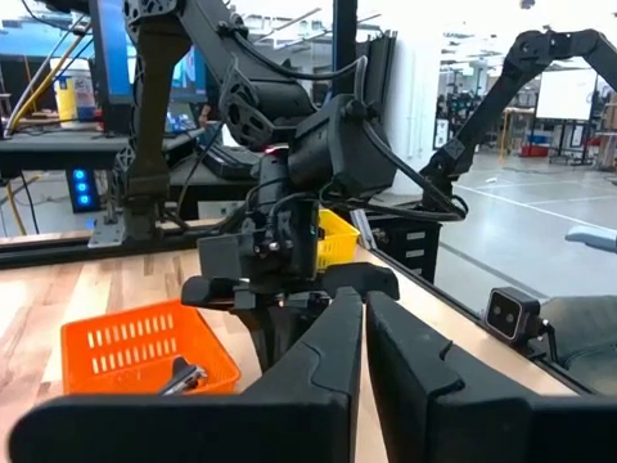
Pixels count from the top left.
> Point (312, 351) and point (237, 180): which one is nearer to the camera?
1. point (312, 351) 2. point (237, 180)
1.
> i need the depth for point (151, 40)
1. 1825 mm 2. 243 mm 3. 476 mm 4. 932 mm
3.
> How much more distant than point (306, 175) is point (165, 323)?
1. 26 mm 2. 74 mm 3. 123 mm 4. 44 mm
2.
> Checking: how far is point (409, 376) from my camera right now?
1. 138 mm 2. 68 mm
2.
> What's the z-distance of point (442, 381) from the camera?
1. 13 mm 2. 61 mm 3. 28 mm
2.
